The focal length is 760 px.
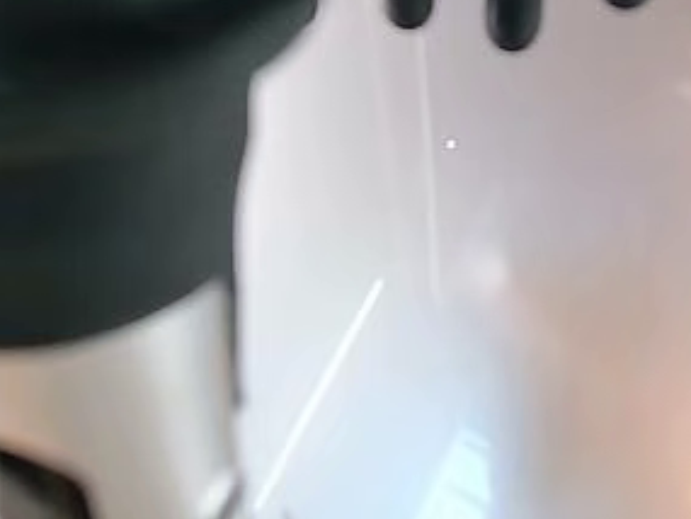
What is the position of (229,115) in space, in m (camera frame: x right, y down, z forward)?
(-0.010, -0.013, 0.066)

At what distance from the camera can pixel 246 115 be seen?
0.069m

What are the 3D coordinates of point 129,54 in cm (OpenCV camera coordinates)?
(-1.6, -1.5, 5.8)

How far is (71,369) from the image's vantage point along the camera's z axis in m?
0.071

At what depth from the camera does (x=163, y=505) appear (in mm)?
83

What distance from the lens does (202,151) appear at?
6.6 cm

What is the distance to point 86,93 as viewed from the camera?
5.8cm

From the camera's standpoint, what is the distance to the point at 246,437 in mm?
342

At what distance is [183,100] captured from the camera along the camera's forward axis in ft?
0.201

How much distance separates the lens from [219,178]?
0.069 meters

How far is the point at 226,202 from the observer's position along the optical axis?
73mm

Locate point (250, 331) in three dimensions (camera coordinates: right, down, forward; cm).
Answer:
(-4.3, 3.3, 36.6)
